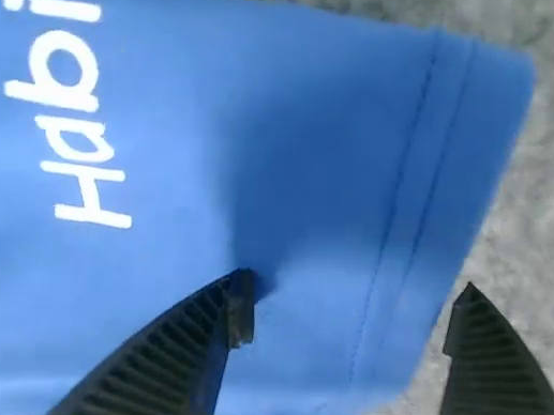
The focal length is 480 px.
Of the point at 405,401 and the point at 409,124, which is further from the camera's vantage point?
the point at 405,401

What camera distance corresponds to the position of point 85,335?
0.501 feet

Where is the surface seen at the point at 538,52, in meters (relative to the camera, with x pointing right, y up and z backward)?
(0.063, 0.037, -0.115)

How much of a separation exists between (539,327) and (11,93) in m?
0.175

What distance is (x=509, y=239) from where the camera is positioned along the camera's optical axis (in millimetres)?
145

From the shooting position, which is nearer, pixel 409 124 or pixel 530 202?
pixel 409 124

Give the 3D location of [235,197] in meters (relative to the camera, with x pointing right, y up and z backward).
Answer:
(-0.011, 0.003, -0.128)

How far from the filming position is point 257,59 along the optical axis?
4.32 inches

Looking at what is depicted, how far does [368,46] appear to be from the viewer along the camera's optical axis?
0.107 m

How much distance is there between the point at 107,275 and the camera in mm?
143

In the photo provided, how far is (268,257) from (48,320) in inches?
2.86

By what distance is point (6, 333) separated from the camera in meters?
0.154

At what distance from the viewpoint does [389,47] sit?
10.7 cm

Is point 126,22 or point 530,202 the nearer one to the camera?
point 126,22

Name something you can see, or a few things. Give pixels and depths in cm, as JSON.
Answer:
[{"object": "blue shirt", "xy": [201, 196], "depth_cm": 12.9}]

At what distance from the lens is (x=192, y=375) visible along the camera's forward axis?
3.74 inches

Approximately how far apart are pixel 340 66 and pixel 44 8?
0.219 ft

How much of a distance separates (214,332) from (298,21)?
7.2 centimetres
